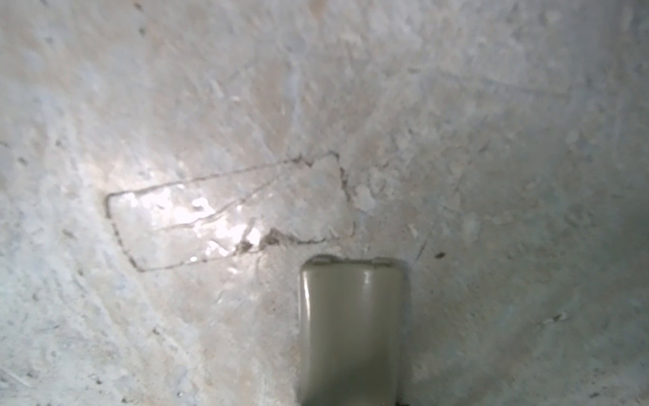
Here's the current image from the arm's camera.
[request] What's the depth to point column 474, row 401 (inches)?
[reply] About 3.5 inches.
[request] From the camera's point of view, is point column 46, row 311 or point column 562, row 205 farther away?
[reply] The farther one is point column 46, row 311.
[request] How far does the camera sit from point column 312, row 365 (inches)?
[reply] The camera is 3.2 inches from point column 312, row 365.
[request] At what distance from the camera does point column 23, row 316 appear (inches)?
[reply] 3.7 inches from the camera.
[request] From this vantage point, how far off is point column 308, row 19 (inches)?
[reply] Around 2.5 inches.
[request] How far from the camera would you say point column 197, row 362 is (inches)?
[reply] Looks like 3.7 inches.
[request] Not the pixel distance, the real one: how far is point column 308, row 19 from point column 46, row 311 (inches)?
[reply] About 3.7 inches, straight-line.
